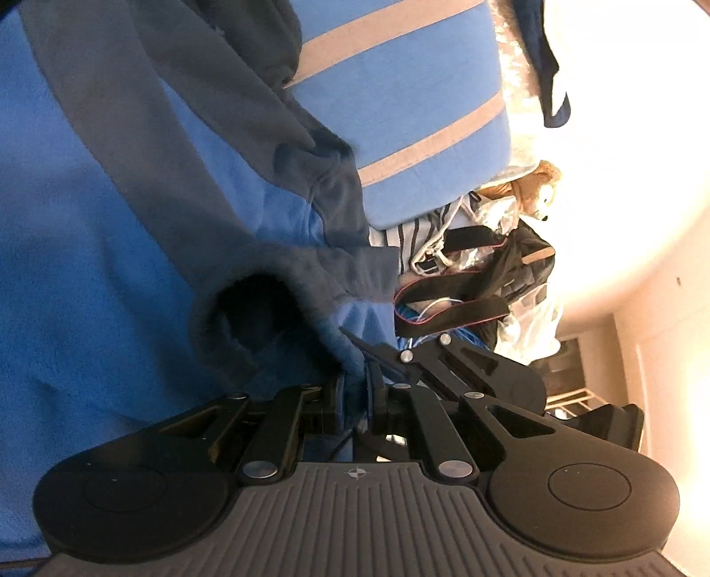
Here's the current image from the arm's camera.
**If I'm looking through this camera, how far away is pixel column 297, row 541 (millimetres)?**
44 millimetres

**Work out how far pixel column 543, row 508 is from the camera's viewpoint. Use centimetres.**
4.6 centimetres

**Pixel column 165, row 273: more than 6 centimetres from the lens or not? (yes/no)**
yes

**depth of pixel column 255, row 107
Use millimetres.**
257 millimetres

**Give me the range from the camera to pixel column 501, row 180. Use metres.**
0.770 metres

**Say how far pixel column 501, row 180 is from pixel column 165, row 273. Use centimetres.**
83.9 centimetres

